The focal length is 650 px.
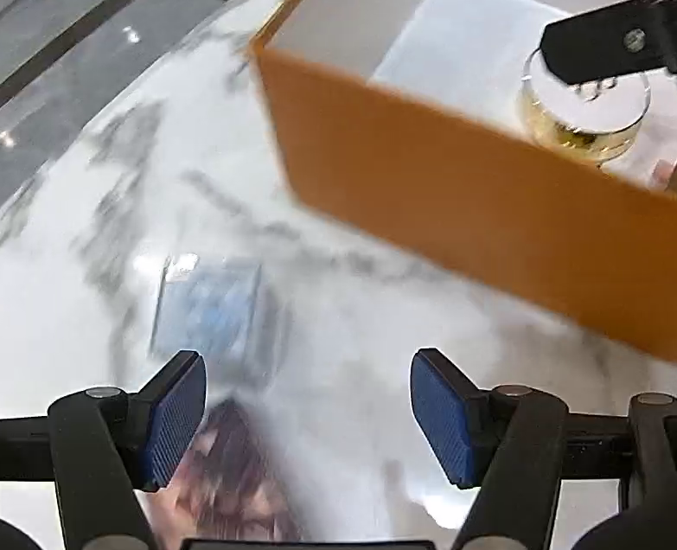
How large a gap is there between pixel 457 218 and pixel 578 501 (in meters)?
0.135

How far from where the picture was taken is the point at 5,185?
88.5 cm

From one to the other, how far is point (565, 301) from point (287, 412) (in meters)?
0.135

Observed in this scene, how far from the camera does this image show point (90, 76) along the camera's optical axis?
96.6cm

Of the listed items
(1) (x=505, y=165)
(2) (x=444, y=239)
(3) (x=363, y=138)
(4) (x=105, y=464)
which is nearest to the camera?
(4) (x=105, y=464)

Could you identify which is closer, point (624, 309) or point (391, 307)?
point (624, 309)

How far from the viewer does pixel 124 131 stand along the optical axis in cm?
37.2

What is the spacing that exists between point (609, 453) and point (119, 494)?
7.3 cm

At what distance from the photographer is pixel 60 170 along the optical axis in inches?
14.34

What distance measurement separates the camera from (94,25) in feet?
3.352

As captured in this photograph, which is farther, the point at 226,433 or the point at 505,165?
the point at 226,433

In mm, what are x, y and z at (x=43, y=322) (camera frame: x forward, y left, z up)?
(319, 156, -28)

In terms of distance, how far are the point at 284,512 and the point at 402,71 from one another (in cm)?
25.3

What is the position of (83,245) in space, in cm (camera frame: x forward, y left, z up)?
(33.9, 14.1, 1.5)

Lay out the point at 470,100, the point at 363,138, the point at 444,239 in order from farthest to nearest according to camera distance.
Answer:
the point at 470,100 → the point at 444,239 → the point at 363,138

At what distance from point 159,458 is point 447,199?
0.181m

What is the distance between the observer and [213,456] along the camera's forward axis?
10.21 inches

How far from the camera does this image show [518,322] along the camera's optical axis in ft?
0.973

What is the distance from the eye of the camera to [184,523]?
0.809ft

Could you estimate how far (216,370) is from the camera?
0.268 metres

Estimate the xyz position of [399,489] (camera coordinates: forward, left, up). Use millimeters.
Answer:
(269, -27, -93)

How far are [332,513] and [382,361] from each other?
0.073 m

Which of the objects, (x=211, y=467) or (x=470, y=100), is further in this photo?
(x=470, y=100)
